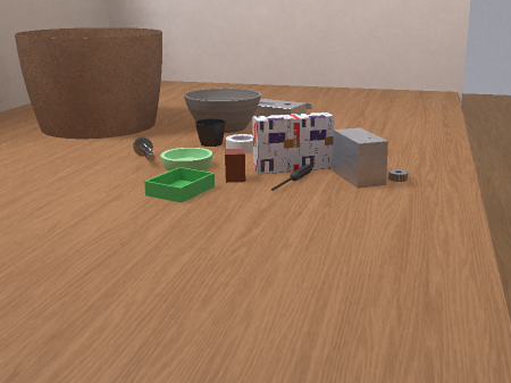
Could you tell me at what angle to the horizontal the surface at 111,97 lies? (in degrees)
81°
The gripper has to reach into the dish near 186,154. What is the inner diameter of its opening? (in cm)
6.2cm
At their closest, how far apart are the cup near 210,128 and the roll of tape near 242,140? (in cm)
1.6cm
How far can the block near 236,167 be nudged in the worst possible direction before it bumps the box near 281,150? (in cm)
1.8cm
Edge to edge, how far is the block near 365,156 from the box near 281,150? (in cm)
1.1cm
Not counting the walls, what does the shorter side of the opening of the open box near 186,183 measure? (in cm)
5.0cm
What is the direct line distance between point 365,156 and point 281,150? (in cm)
12.3cm
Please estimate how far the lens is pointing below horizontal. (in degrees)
19°
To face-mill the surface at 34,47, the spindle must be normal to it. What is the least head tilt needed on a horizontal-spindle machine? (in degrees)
2°
